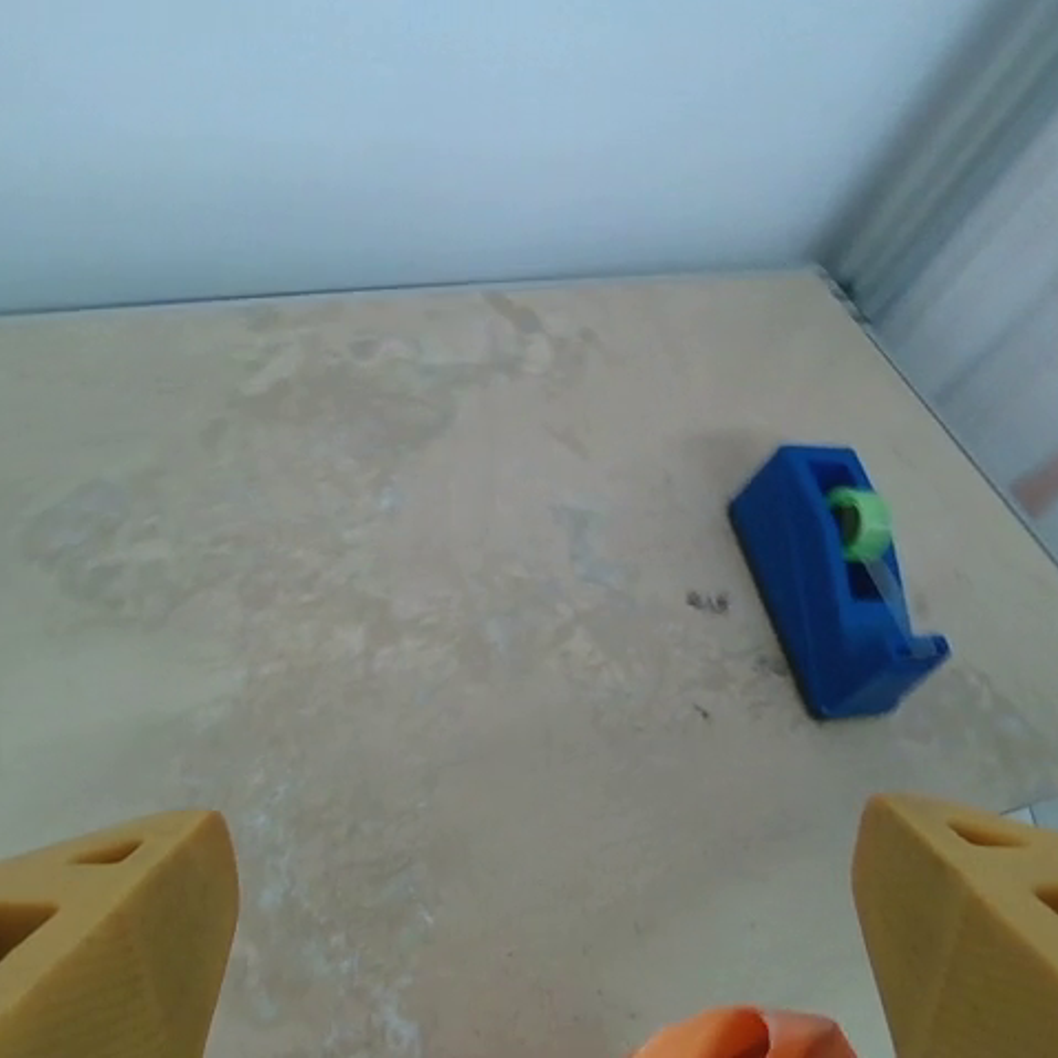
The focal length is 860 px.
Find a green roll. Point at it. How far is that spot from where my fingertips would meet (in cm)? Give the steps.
Where the fingertips would meet: at (537, 836), depth ≈ 9.4 cm
Green roll: at (860, 511), depth ≈ 48.5 cm
Forward = object depth − fingertip depth = 48.5 − 9.4 = 39.1 cm
Right of the fingertips ≈ 18.6 cm
Down from the fingertips ≈ -4.0 cm
Total distance = √(forward² + right² + down²) = √(39.1² + 18.6² + (-4.0)²) = 43.5 cm
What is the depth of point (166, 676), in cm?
38.0
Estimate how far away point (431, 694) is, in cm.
41.8
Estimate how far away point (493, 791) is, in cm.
40.0
